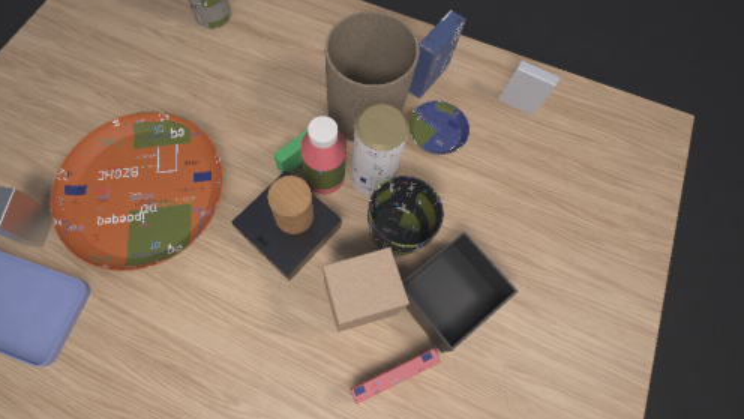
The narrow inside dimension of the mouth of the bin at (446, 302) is 2.9 in.
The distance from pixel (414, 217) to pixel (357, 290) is 6.0 in.
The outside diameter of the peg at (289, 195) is 1.7 in.
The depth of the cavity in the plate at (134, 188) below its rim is 0.7 in.
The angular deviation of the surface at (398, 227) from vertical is 90 deg.
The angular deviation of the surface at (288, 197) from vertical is 90 deg.
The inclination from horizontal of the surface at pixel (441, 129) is 0 deg.
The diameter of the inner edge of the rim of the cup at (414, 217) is 2.9 in.
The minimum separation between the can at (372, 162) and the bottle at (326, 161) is 0.3 in.
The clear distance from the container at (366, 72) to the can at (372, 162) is 0.7 in.
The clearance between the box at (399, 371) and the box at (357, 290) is 1.8 in.
